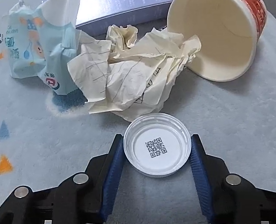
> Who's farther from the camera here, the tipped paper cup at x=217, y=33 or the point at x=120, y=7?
The point at x=120, y=7 is the farther one.
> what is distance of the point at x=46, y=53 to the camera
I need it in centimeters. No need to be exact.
About 11 centimeters.
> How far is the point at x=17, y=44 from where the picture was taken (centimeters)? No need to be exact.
12 centimeters or so.
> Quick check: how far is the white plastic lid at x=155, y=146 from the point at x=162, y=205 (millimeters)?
approx 37 millimeters
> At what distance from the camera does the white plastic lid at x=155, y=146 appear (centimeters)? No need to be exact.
The white plastic lid at x=155, y=146 sits about 12 centimeters away.
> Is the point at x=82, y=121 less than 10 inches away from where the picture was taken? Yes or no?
yes
